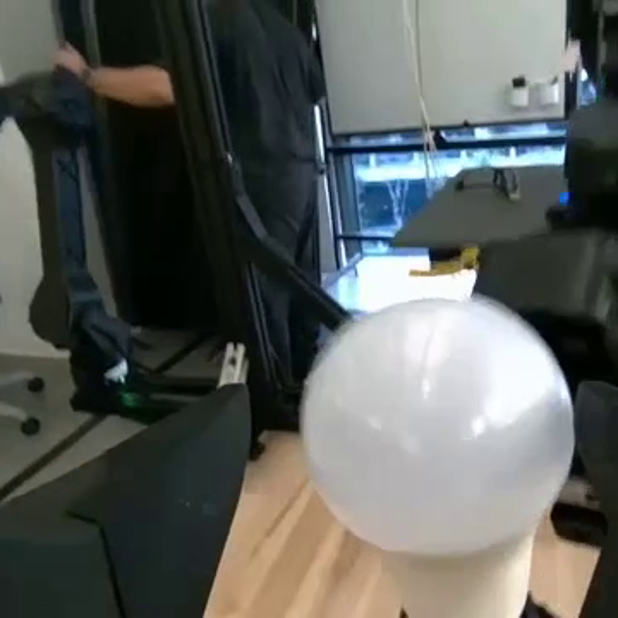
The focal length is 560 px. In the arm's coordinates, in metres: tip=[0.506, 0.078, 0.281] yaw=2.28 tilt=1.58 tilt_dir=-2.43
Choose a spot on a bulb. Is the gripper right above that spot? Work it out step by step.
Bulb: at (440, 435)
Spot straight below the gripper: (429, 589)
Gap right in the picture ≈ 0.003 m
Gap up in the picture ≈ -0.006 m (as if seen from straight overhead; perspective puts the point's pixel above the landing spot)
Picture right, in the arm's axes = (cos(yaw), sin(yaw)) = (cos(2.28), sin(2.28)) = (-0.651, 0.759)
Picture up, in the arm's axes = (-sin(yaw), cos(yaw)) = (-0.759, -0.651)
Move = gap right × picture right + gap up × picture up = 0.003 × (-0.651, 0.759) + (-0.006) × (-0.759, -0.651) = (0.003, 0.006) m
Goal = tip + move = (0.506, 0.078) + (0.003, 0.006) = (0.509, 0.084) m
Distance to move = √(0.003² + 0.006²) = 0.007 m
Lined up (within 0.02 m)? 0.007 < 0.02, so yes
